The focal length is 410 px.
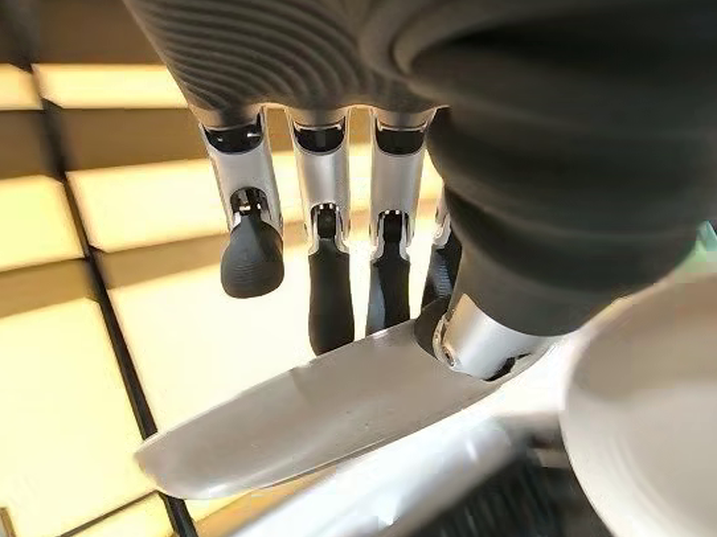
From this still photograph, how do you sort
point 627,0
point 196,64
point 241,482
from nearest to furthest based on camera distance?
1. point 627,0
2. point 196,64
3. point 241,482

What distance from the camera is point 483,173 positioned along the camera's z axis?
0.064m

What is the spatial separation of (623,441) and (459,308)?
0.853ft

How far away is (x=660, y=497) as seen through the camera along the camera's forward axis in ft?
0.865

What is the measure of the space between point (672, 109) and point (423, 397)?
0.318ft

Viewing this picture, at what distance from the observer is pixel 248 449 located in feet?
0.379

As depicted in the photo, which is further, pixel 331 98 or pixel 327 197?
pixel 327 197

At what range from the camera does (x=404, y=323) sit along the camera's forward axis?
143 millimetres

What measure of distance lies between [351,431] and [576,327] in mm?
67

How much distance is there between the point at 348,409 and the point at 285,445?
0.021m

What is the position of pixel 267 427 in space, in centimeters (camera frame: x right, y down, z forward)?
(-2.6, 4.7, 11.6)

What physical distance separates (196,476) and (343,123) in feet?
0.384

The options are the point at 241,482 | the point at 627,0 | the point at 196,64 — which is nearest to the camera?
the point at 627,0

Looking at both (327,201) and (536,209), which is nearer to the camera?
(536,209)

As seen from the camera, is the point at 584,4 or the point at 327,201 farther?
the point at 327,201

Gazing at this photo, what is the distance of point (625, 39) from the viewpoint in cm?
4.7

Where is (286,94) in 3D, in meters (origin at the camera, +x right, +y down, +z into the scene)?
(-0.015, -0.035, 0.088)

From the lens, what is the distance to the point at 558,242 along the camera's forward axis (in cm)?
6.7

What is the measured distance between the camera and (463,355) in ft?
0.356

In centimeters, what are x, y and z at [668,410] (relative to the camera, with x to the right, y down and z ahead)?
(20.2, 9.3, 27.0)

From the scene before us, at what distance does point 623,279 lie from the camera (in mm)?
71

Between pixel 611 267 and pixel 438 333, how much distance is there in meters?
0.058

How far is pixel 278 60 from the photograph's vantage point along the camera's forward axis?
0.254ft
